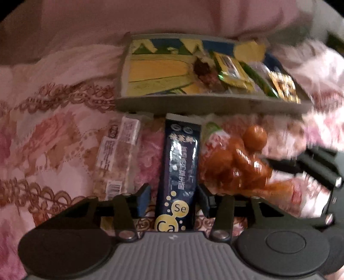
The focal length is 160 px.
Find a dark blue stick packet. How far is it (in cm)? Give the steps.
Position in the image: (179, 170)
Edges: (162, 175), (196, 179)
Apparent span = √((196 - 162)² + (179 - 175)²) = 34 px
True span ≈ 3.2 cm
Distance = focal length · true span / apparent span = 160 · 3.2 / 34 = 15.1 cm
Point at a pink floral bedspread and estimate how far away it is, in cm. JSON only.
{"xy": [47, 137], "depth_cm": 17.2}
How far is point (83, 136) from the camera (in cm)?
17.7
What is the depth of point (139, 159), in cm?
17.3
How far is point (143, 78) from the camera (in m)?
0.245
